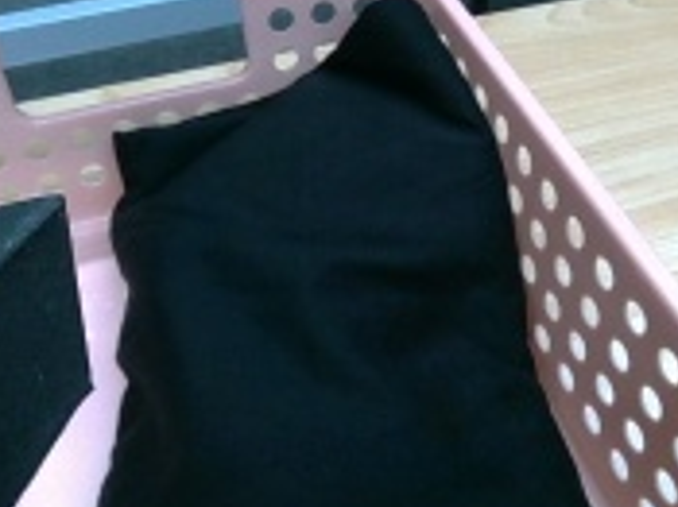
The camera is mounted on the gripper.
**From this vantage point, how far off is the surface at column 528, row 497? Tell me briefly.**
The depth is 7.8 inches.

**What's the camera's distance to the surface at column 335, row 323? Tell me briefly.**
8.5 inches from the camera.

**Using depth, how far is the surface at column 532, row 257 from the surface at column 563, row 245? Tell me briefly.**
About 0.8 inches apart.

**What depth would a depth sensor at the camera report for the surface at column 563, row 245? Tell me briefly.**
8.9 inches.

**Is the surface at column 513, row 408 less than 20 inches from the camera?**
Yes.

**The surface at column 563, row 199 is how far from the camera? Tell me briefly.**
About 8.7 inches.

